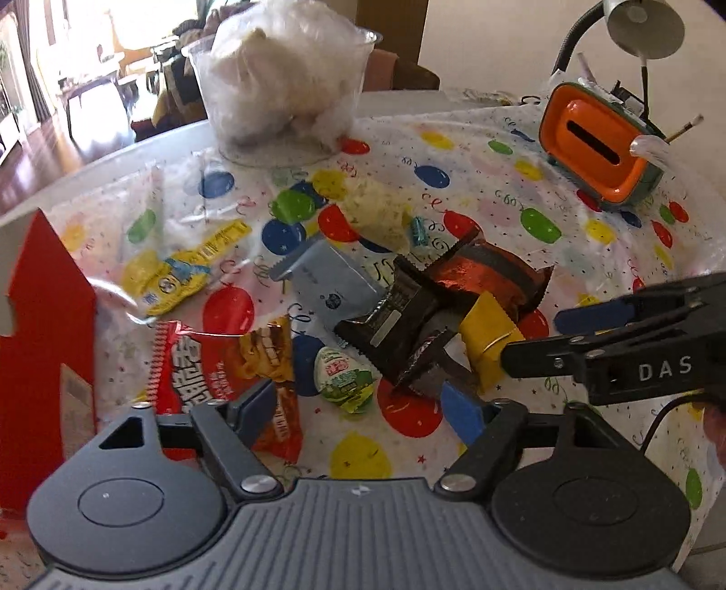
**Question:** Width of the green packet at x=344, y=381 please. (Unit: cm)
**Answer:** 4.2 centimetres

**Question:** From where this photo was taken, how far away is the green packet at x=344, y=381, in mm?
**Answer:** 209 millimetres

